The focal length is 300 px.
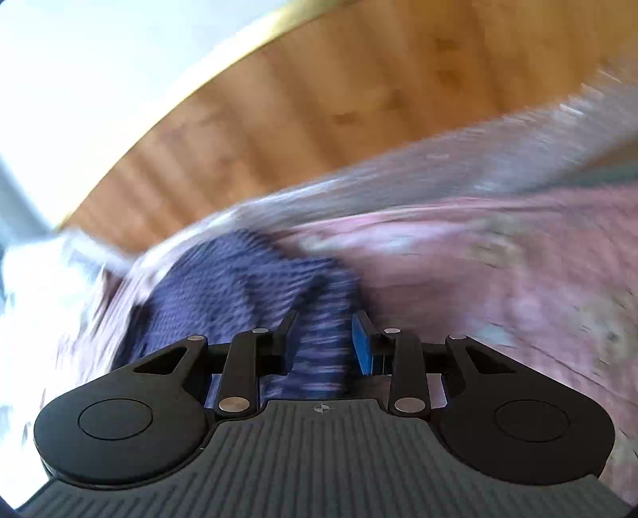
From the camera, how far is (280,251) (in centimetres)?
27.2

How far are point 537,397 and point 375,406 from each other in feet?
0.133

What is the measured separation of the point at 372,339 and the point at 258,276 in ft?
0.595

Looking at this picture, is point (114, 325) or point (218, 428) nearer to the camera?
point (218, 428)

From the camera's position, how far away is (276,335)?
0.343ft

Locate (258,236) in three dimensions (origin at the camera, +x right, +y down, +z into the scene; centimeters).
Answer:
(-6.8, -4.1, 29.5)

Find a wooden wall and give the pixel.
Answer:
(339, 99)

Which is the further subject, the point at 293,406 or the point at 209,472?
the point at 293,406

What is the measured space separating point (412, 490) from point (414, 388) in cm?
3.2

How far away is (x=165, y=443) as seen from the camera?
4.5 cm

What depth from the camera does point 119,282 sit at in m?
0.534

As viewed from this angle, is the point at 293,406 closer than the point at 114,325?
Yes

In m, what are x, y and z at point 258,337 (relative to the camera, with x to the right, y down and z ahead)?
(-0.022, 0.021, 0.096)

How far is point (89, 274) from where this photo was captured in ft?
1.826

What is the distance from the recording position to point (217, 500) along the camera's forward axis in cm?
3.5

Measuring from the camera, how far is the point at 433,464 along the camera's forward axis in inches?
1.68

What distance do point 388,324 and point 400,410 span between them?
124 millimetres

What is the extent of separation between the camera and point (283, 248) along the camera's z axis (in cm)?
27.2
